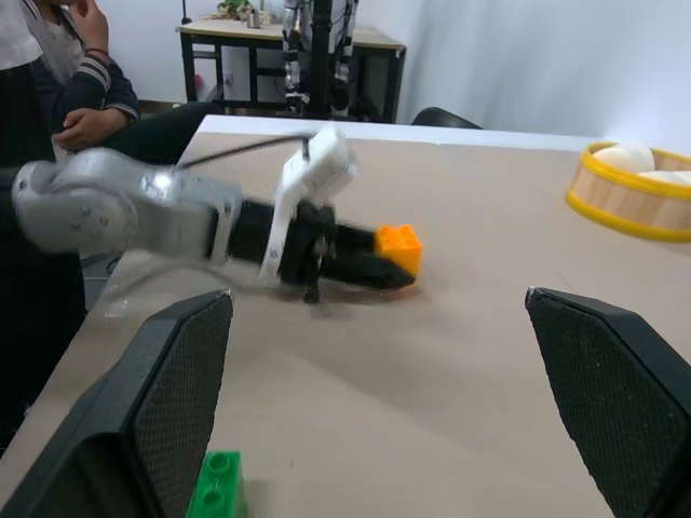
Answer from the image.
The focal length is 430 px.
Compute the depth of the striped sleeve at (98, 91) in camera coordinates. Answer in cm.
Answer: approximately 104.1 cm
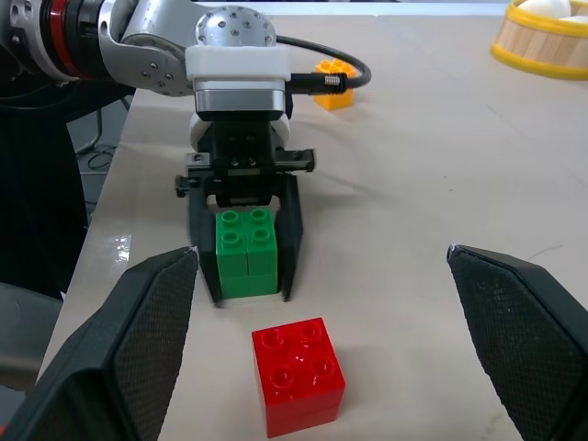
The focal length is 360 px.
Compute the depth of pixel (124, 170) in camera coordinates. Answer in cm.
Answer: approximately 28.3 cm
